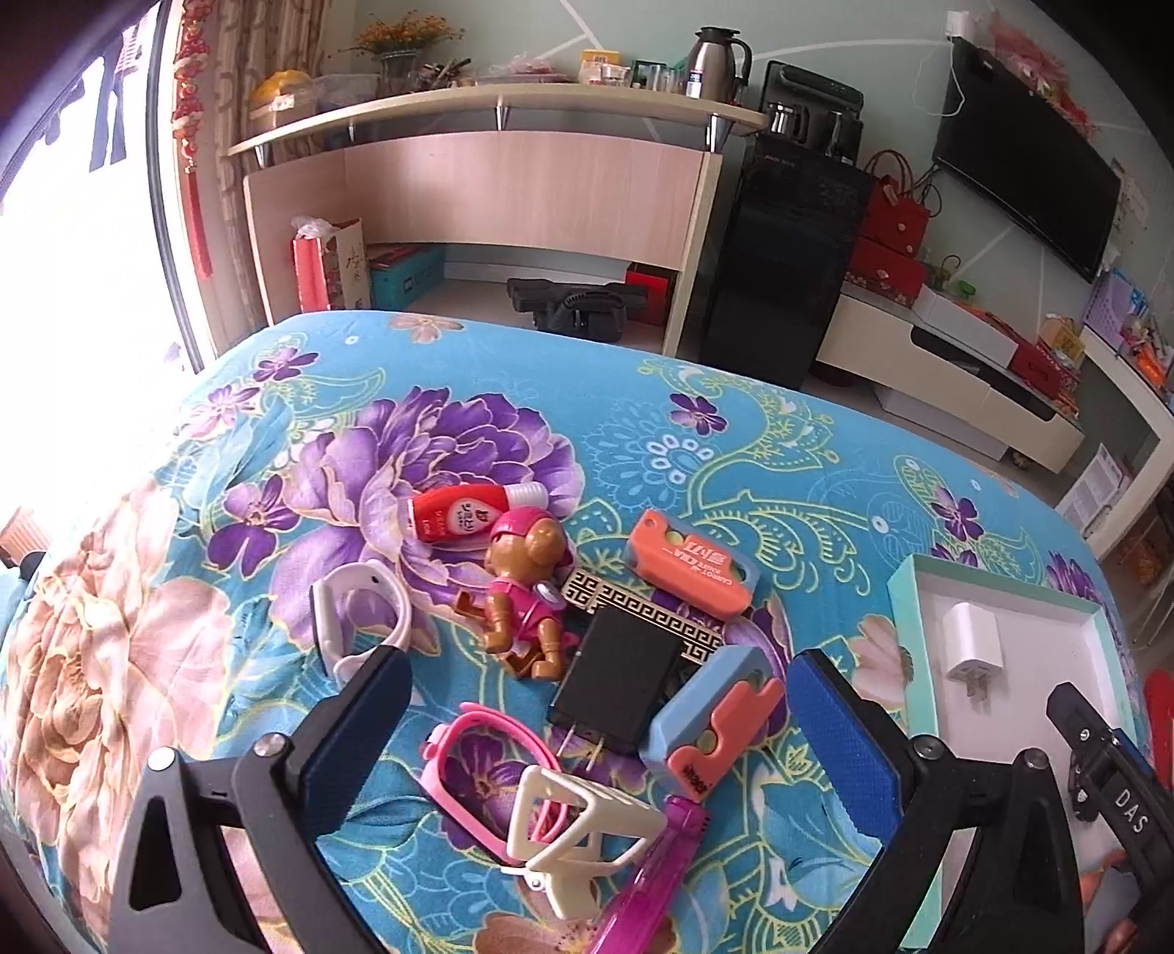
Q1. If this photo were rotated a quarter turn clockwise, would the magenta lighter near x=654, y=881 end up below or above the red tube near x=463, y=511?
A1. below

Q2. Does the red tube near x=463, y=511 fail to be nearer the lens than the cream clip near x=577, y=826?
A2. yes

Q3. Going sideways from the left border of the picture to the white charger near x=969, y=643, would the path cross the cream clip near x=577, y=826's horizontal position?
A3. yes

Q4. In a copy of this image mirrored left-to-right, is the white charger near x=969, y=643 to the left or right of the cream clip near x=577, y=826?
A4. left

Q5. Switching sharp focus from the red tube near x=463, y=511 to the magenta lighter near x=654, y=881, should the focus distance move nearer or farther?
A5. nearer

